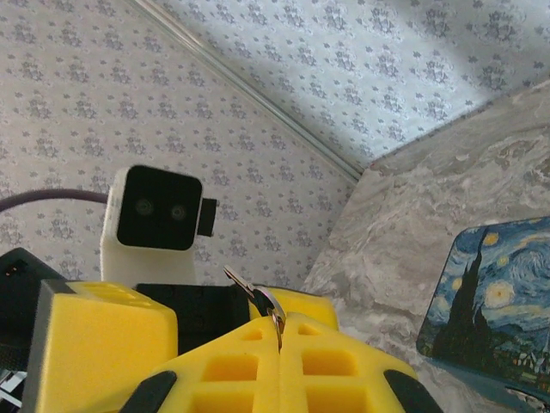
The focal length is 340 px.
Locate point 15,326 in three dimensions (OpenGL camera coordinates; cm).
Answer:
(-14.4, -6.6, -18.4)

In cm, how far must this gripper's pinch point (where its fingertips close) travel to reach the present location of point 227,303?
9.6

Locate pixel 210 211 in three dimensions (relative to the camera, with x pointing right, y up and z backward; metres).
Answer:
(-0.038, -0.003, -0.194)

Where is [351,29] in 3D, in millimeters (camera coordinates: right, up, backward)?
(135, 319, -601)

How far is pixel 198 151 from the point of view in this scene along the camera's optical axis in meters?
0.805

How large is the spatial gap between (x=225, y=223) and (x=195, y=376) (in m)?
0.738

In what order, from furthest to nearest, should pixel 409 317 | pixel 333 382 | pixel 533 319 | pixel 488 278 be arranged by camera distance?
pixel 409 317 > pixel 488 278 > pixel 533 319 > pixel 333 382

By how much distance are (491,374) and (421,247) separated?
0.282 m

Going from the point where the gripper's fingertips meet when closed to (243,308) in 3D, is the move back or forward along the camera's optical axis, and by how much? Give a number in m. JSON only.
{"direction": "forward", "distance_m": 0.081}

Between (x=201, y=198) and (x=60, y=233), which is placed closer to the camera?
(x=201, y=198)

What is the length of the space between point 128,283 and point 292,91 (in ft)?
2.424

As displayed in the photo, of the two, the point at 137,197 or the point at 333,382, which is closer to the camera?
the point at 333,382

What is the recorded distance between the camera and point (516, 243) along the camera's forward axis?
25.9cm

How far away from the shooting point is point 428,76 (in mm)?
594

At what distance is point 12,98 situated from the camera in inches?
26.96

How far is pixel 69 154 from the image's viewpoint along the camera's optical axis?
701 mm

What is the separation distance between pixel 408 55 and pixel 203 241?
0.556 metres

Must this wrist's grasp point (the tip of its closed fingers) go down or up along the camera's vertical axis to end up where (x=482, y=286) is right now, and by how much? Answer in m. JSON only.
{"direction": "down", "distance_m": 0.027}

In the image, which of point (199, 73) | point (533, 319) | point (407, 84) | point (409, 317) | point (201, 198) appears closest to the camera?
point (201, 198)

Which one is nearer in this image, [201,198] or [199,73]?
[201,198]

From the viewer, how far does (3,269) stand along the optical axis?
0.190 metres

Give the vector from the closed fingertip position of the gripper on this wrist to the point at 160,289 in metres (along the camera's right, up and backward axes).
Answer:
(-0.058, -0.005, -0.071)

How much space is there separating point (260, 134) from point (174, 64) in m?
0.273

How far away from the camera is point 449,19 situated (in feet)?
1.638

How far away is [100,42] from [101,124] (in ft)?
0.664

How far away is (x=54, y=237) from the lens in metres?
0.644

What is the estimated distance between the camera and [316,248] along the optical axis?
0.864m
